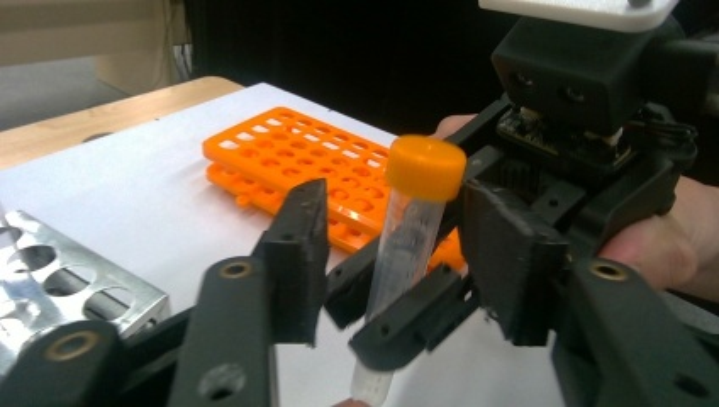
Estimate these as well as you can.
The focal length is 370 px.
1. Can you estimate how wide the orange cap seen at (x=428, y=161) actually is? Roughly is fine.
2 cm
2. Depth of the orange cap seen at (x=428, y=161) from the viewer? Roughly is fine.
10 cm
